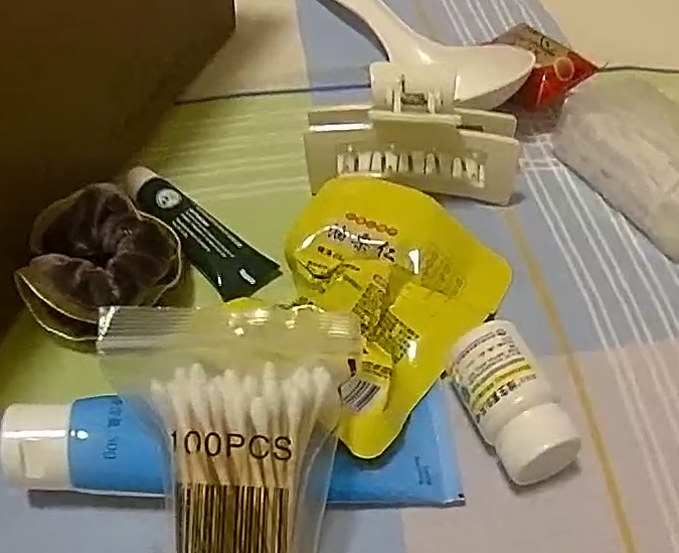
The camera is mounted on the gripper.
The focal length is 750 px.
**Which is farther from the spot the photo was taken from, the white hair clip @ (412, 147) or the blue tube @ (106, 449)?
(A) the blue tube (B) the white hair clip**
B

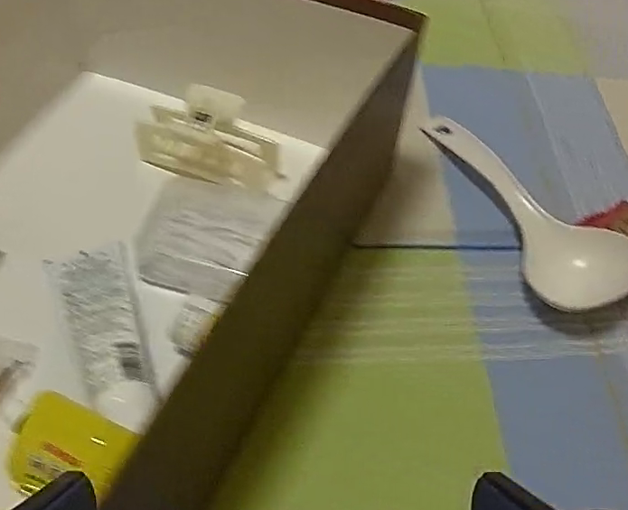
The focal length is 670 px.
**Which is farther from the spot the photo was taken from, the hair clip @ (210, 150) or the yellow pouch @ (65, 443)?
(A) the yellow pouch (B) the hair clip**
B

